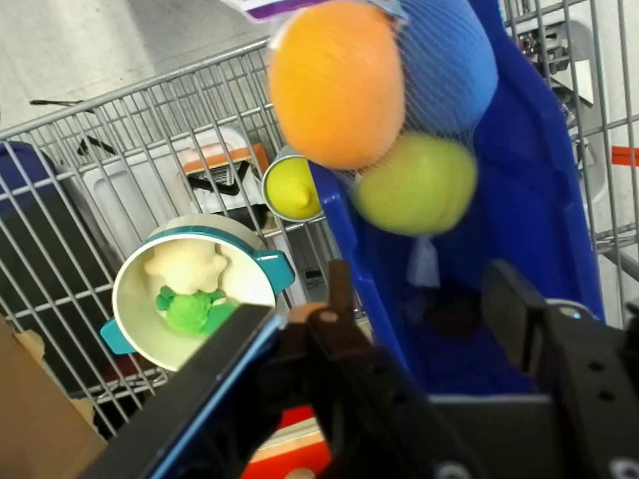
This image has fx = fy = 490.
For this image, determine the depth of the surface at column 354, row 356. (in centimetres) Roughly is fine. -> About 10 centimetres
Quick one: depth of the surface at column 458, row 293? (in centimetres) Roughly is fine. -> About 41 centimetres
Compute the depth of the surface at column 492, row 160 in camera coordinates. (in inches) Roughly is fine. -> About 13 inches
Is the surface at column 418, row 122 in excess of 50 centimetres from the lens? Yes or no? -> No
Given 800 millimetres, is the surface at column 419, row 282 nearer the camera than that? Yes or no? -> Yes
